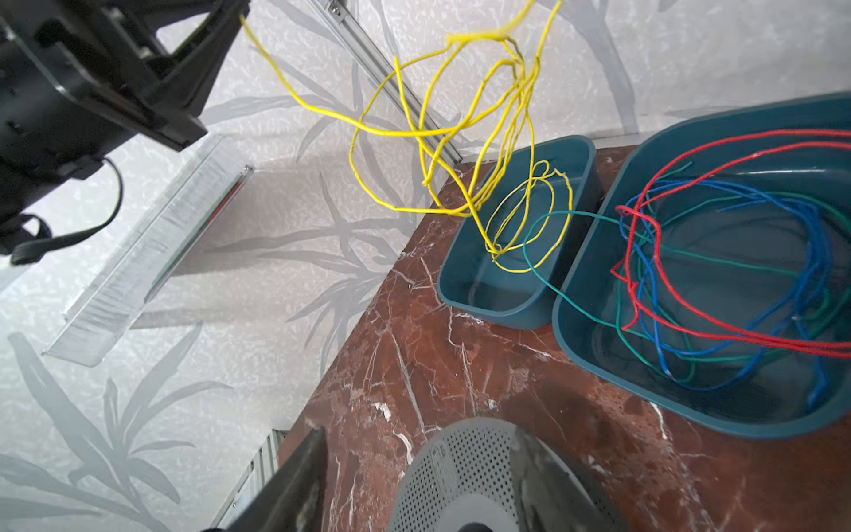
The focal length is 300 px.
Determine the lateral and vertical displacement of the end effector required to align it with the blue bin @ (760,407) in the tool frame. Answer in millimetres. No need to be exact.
Right: 238 mm / down: 83 mm.
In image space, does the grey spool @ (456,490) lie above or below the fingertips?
Below.
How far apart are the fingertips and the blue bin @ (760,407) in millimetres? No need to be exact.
264 mm.
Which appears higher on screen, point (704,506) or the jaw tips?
The jaw tips.
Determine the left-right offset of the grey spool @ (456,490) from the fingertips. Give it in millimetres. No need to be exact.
Right: 38 mm.
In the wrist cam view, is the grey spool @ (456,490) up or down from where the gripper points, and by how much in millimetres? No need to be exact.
Down: 189 mm.
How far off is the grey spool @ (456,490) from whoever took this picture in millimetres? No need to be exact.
258 mm.
